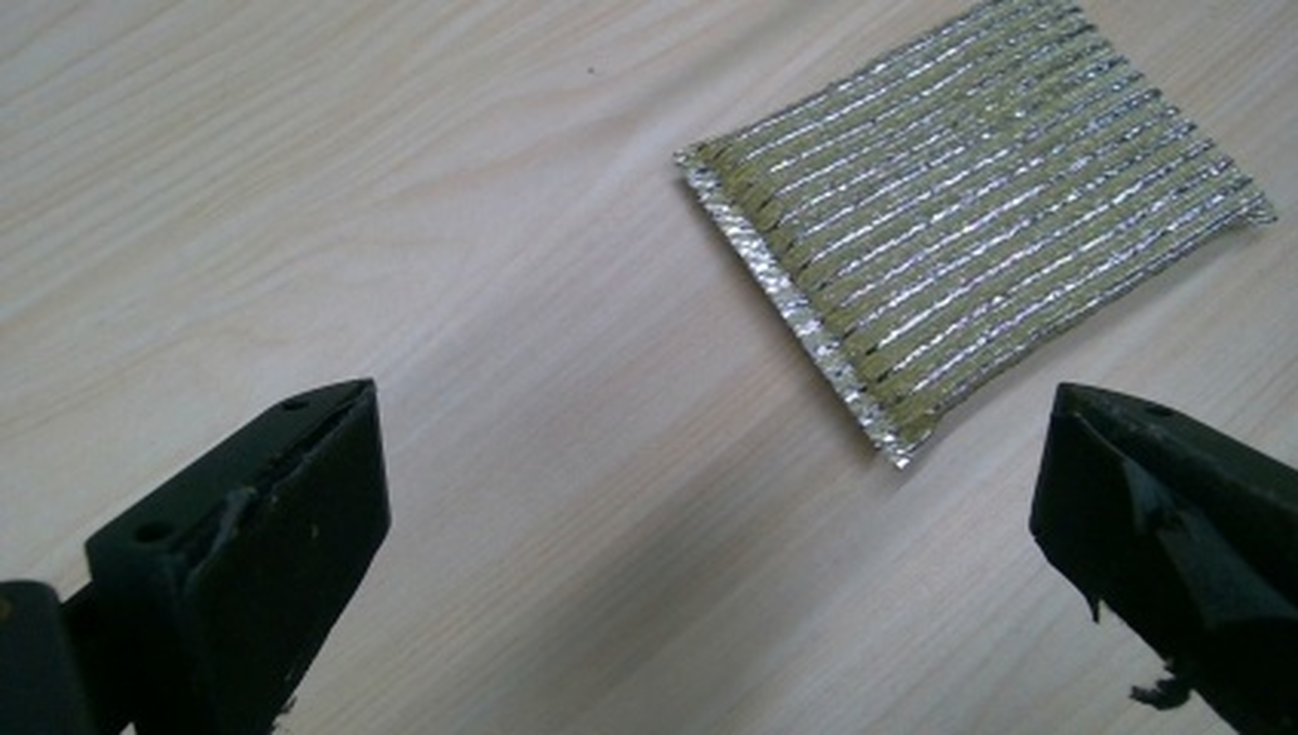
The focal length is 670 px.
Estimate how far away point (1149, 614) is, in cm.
7.1
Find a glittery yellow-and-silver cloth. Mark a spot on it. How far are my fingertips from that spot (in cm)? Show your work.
Where the fingertips would meet: at (705, 412), depth ≈ 11.4 cm
Glittery yellow-and-silver cloth: at (962, 197), depth ≈ 17.8 cm
Ahead = object depth - fingertip depth = 17.8 - 11.4 = 6.4 cm
Right of the fingertips ≈ 7.5 cm
Down from the fingertips ≈ -5.3 cm
Distance = √(ahead² + right² + down²) = √(6.4² + 7.5² + (-5.3)²) = 11.2 cm
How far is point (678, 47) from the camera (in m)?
0.193
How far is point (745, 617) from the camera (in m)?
0.154
